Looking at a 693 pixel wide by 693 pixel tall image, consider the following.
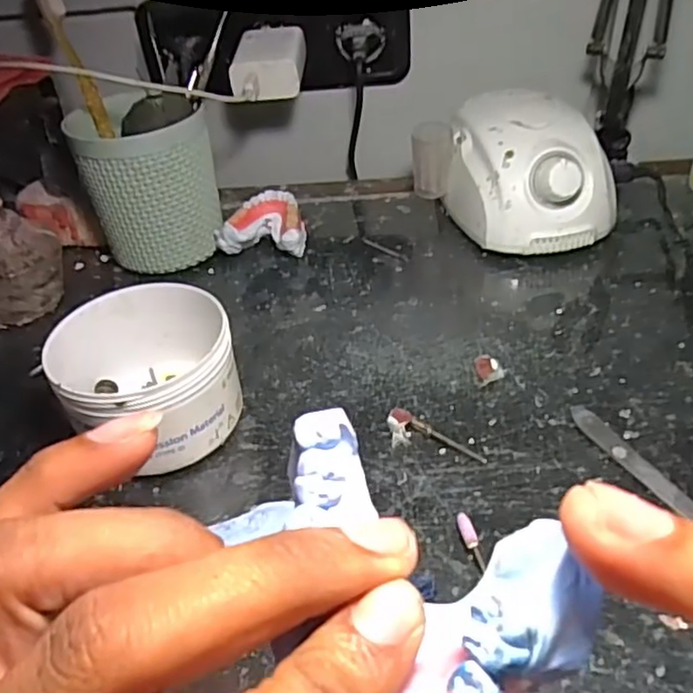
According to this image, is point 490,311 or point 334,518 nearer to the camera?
point 334,518

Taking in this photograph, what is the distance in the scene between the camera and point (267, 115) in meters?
0.591

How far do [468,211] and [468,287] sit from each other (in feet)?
0.234

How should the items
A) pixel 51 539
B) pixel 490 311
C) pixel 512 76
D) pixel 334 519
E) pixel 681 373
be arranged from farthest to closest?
pixel 512 76 > pixel 490 311 > pixel 681 373 > pixel 334 519 > pixel 51 539

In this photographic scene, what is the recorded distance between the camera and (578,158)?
1.493ft

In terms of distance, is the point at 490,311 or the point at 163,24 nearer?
the point at 490,311

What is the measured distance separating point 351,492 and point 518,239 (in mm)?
367

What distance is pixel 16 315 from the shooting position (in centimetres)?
45.3

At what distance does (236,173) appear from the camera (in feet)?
1.985

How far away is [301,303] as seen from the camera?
0.456m

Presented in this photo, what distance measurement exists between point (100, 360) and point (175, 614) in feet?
0.997

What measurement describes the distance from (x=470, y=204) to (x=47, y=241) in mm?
300

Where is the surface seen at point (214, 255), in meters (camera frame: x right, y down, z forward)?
(-0.102, -0.070, 0.506)

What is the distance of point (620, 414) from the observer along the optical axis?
1.169 feet

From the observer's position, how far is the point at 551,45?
588 millimetres

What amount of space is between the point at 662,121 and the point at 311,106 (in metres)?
0.308

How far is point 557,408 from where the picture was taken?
36.1 centimetres

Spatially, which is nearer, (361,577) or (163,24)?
(361,577)

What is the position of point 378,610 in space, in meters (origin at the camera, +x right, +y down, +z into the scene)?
(0.005, 0.044, 0.109)

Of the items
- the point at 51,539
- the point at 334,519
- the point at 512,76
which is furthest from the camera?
the point at 512,76

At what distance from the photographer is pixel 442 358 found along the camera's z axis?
402 mm

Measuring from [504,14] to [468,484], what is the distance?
17.94 inches

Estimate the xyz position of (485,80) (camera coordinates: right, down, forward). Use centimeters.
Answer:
(12.9, -24.7, 61.2)
